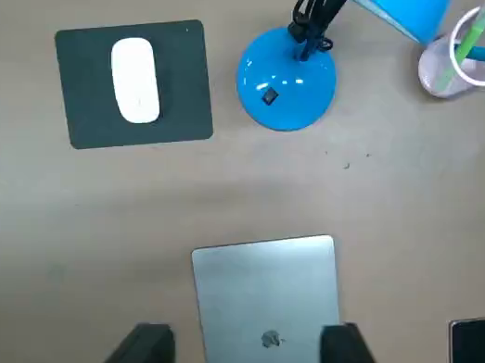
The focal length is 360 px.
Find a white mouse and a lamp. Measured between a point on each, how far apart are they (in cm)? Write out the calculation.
White mouse: pixel (133, 58), depth ≈ 47.8 cm
Lamp: pixel (287, 70), depth ≈ 49.5 cm
Gap in the image plane ≈ 20.9 cm
Depth gap = 49.5 − 47.8 = 1.7 cm
Straight-line distance = √(gap in the image plane² + depth gap²) = √(20.9² + 1.7²) = 21.0 cm
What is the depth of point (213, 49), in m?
0.50
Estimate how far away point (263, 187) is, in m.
0.53
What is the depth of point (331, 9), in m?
0.35
